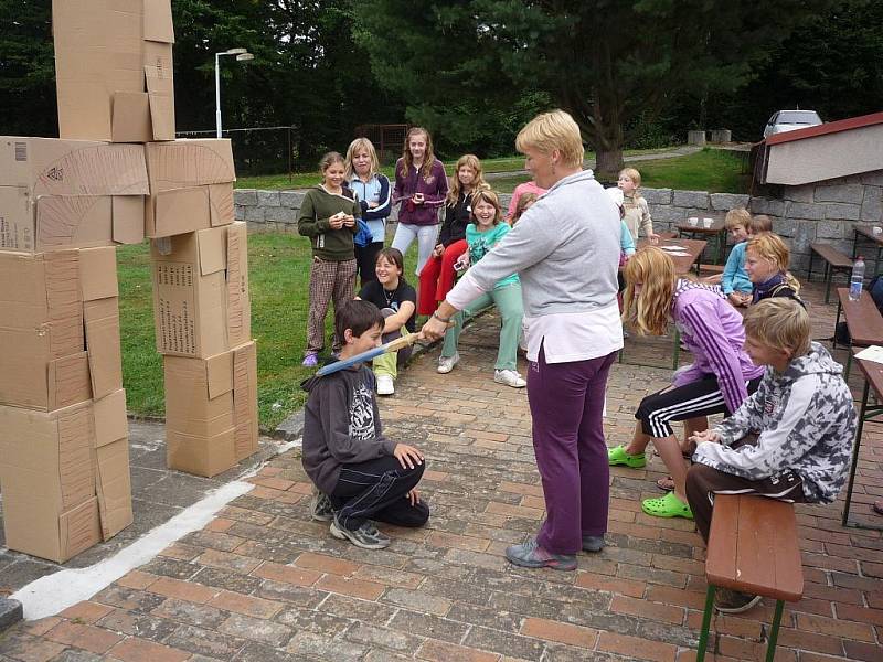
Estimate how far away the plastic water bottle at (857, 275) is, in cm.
643.4
